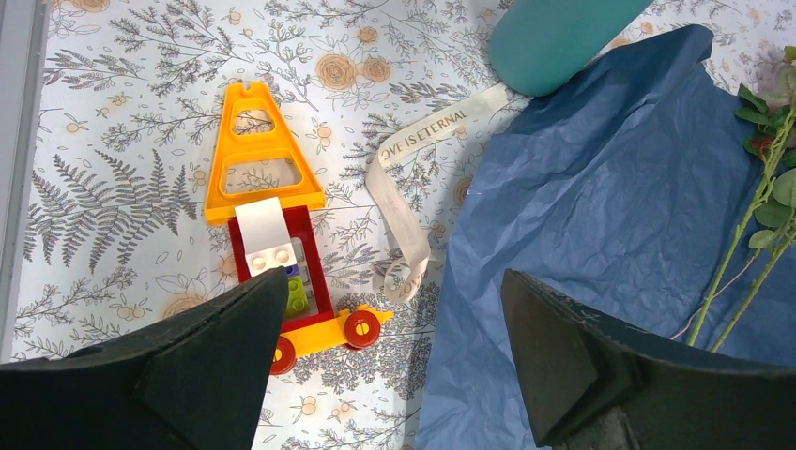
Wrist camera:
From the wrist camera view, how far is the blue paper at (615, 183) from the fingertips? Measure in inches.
14.1 in
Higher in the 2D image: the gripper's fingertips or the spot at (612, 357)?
The gripper's fingertips
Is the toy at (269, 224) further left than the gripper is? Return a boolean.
True
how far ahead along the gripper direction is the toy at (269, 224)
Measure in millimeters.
109 mm
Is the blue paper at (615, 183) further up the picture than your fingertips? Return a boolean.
True
